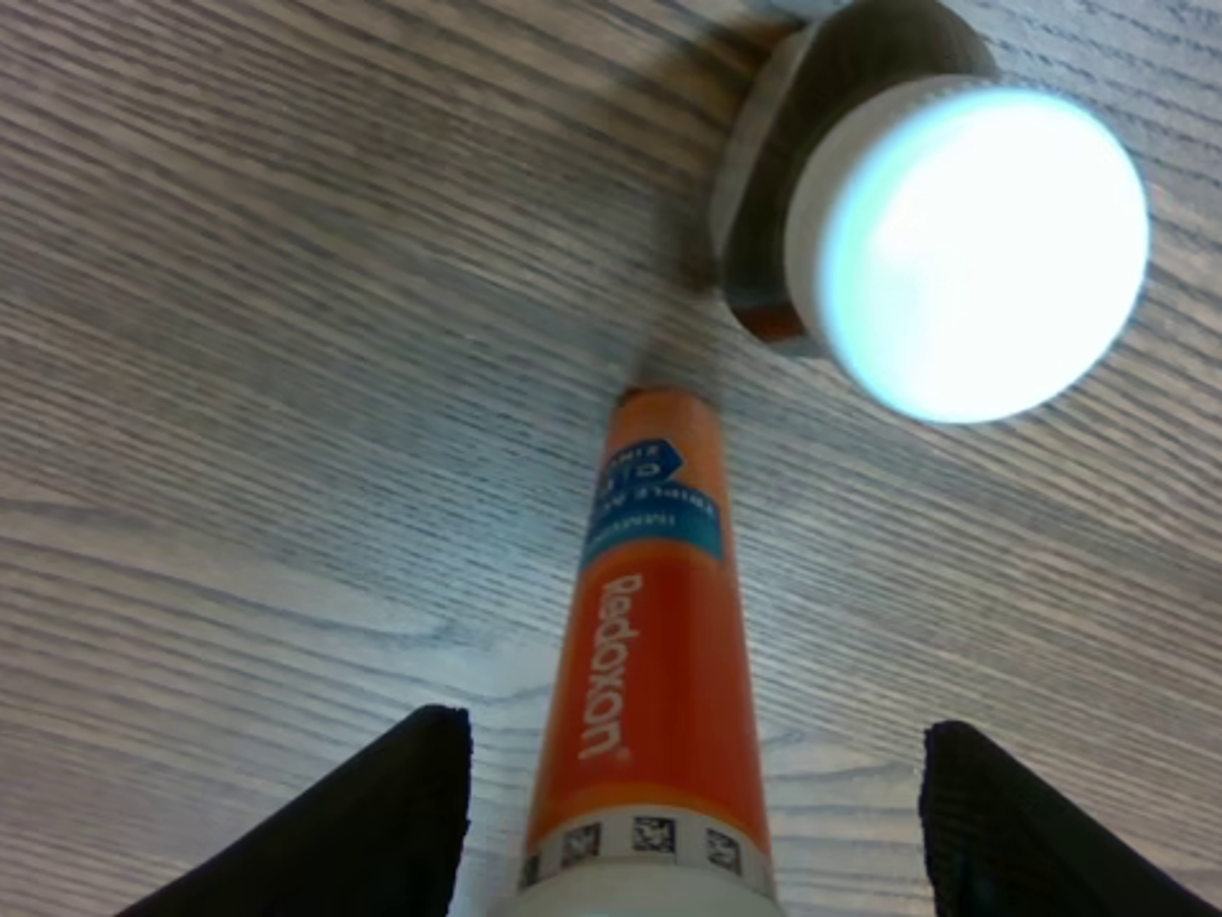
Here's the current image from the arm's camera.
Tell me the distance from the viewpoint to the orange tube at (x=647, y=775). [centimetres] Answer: 8.3 cm from the camera.
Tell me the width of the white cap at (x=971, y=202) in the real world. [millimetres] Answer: Around 28 mm across.
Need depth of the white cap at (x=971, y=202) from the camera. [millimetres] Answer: Somewhere near 66 mm.
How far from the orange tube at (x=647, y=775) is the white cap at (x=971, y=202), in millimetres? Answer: Best guess: 61 mm.
